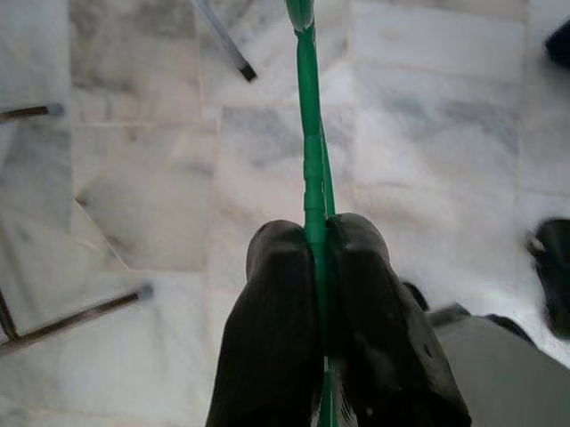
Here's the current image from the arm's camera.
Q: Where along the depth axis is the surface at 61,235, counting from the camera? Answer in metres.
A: 0.773 metres
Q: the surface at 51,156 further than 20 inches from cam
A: Yep
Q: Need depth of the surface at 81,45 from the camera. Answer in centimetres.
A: 81.6 centimetres
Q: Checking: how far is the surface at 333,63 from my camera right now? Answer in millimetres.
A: 662 millimetres
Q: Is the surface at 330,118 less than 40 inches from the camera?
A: Yep
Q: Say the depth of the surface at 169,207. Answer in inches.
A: 27.6 inches
